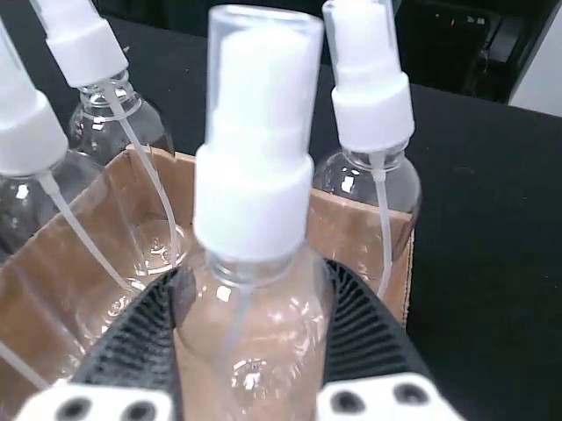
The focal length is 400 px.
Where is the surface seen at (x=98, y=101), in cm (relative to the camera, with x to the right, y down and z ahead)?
(-6.8, -4.0, 15.3)

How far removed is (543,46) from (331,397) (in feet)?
5.582

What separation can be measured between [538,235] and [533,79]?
1404mm

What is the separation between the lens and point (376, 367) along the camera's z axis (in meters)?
0.084

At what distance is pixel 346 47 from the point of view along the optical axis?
114mm

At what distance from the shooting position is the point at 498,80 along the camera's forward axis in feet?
4.928

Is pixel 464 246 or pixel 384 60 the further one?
pixel 464 246

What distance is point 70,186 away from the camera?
0.136 metres

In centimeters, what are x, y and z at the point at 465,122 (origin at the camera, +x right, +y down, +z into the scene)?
(14.4, -6.3, 30.3)

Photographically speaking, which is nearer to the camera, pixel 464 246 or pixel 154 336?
pixel 154 336

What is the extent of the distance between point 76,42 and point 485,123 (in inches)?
11.00

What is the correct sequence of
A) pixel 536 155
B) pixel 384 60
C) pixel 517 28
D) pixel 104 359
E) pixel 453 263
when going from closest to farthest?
pixel 104 359 < pixel 384 60 < pixel 453 263 < pixel 536 155 < pixel 517 28

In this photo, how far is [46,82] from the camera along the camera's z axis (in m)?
0.325

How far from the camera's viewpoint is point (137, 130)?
0.543 feet

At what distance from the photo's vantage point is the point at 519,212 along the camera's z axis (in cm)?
24.5

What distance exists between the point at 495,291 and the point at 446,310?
0.102 ft

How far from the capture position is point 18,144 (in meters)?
0.114

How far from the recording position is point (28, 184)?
0.423ft

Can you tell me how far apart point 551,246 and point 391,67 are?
179mm

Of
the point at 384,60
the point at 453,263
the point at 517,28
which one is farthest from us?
the point at 517,28

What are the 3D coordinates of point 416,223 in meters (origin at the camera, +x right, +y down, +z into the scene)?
(0.085, 0.011, 0.240)

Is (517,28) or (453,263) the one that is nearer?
(453,263)

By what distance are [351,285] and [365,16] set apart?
7.4cm
